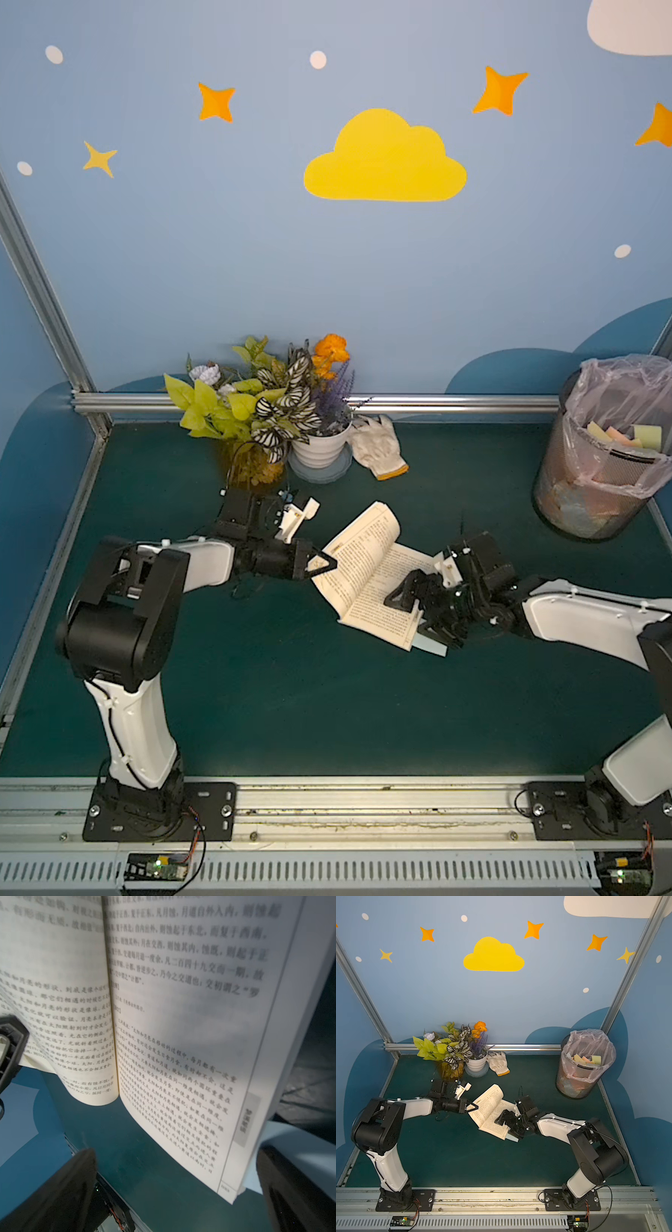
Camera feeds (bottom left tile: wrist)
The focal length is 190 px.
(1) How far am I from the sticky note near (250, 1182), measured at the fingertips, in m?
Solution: 0.05
